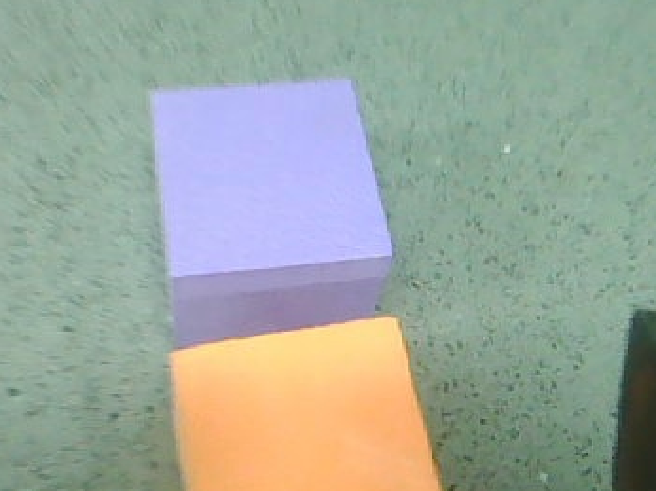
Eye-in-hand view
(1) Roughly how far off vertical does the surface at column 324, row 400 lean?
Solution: 89°
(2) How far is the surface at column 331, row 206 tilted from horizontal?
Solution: 2°
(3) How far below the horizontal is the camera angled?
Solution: 61°
